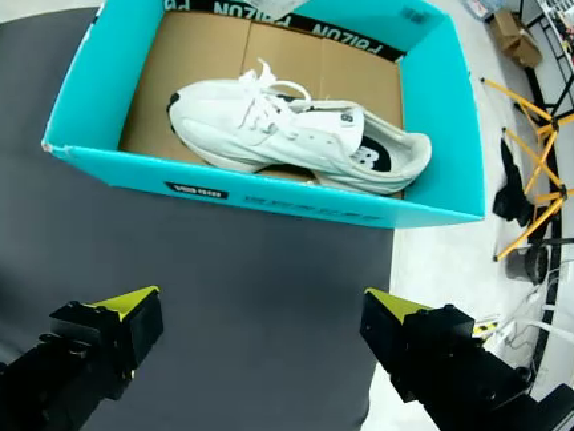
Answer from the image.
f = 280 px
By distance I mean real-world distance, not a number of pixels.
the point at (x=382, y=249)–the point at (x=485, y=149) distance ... 171.3cm
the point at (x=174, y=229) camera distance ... 31.4cm
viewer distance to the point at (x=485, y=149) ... 150.4cm
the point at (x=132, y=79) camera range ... 28.2cm
